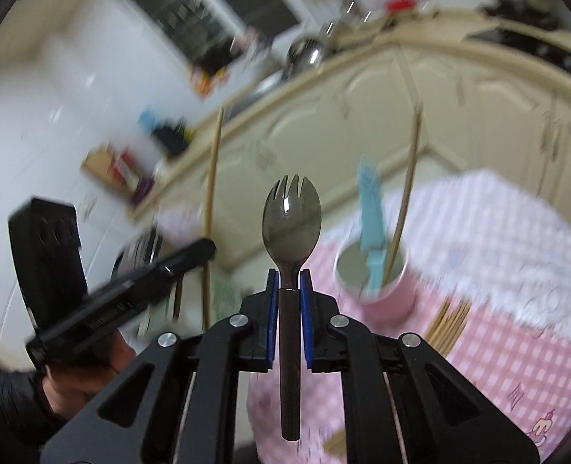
Is point (91, 255) further back in the scene than point (142, 82)?

No

how far away is point (345, 322) from the camera in this shot
Tell me briefly.

Maybe 8.4 centimeters.

Say whether the blue utensil sits closer to the lens than point (97, 141) does.

Yes

